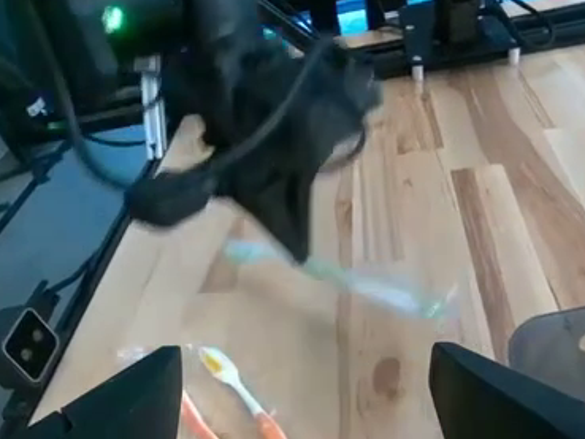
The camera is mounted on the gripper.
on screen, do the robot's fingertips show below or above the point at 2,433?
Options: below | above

above

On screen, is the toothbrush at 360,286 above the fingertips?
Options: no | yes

yes

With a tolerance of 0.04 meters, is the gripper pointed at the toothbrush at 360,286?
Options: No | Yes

No

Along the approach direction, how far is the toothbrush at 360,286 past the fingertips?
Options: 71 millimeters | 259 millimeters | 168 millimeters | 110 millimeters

259 millimeters

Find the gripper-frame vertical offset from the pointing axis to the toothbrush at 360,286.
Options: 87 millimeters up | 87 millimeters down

87 millimeters down

